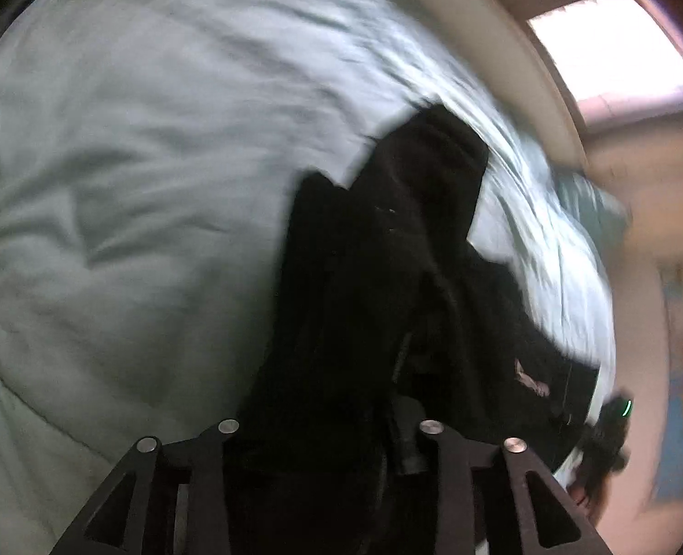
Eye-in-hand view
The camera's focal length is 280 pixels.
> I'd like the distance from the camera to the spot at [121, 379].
About 0.106 m
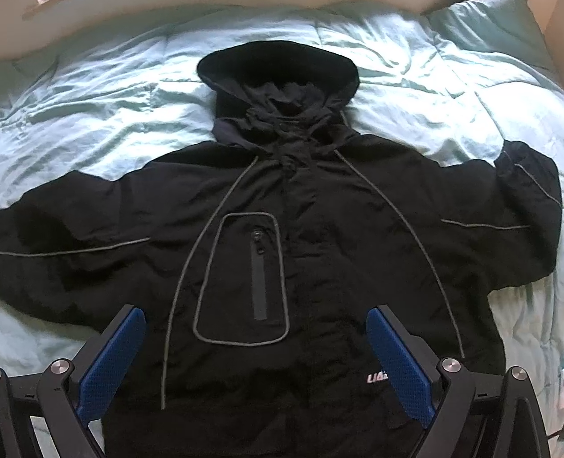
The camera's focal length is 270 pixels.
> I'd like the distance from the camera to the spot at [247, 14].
About 0.535 m
